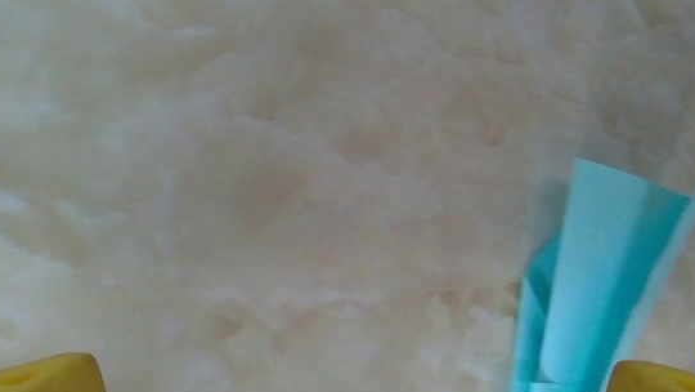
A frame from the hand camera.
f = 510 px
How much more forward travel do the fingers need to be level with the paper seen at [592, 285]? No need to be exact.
13 cm more.
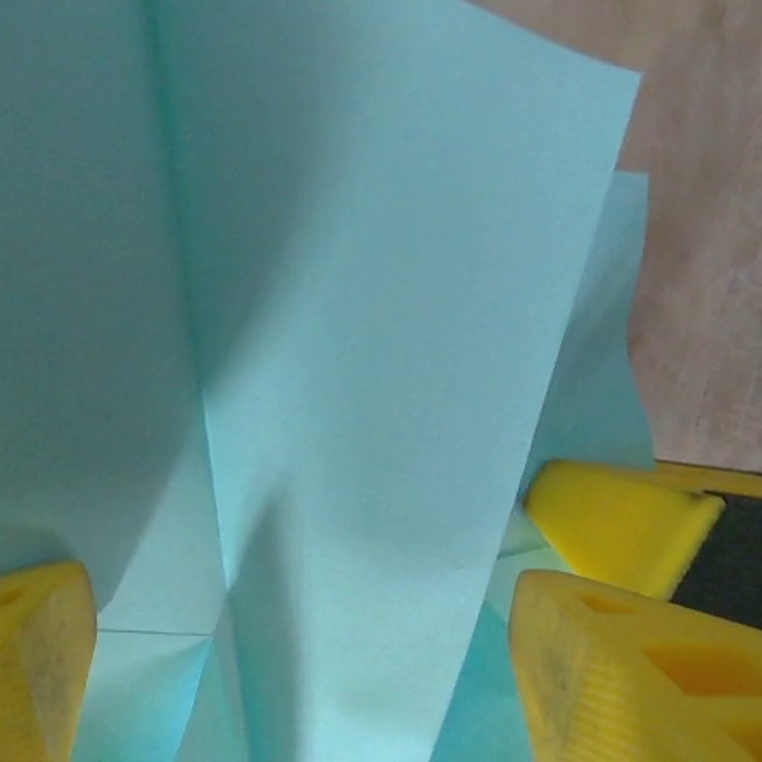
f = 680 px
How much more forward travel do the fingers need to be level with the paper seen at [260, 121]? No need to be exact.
3 cm more.
